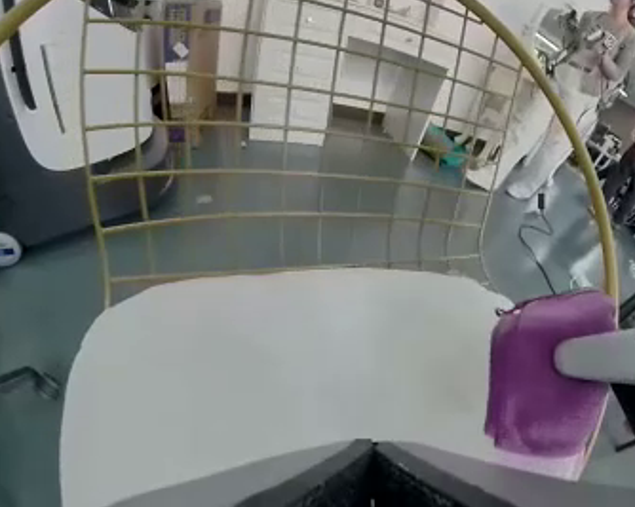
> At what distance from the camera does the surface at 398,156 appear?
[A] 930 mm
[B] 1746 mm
B
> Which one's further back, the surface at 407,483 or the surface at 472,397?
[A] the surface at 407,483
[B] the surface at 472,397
B
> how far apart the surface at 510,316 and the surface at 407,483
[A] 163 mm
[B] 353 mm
A
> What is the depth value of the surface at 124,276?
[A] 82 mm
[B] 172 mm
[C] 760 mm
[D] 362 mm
C
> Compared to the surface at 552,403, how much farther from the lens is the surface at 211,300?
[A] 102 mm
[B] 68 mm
A
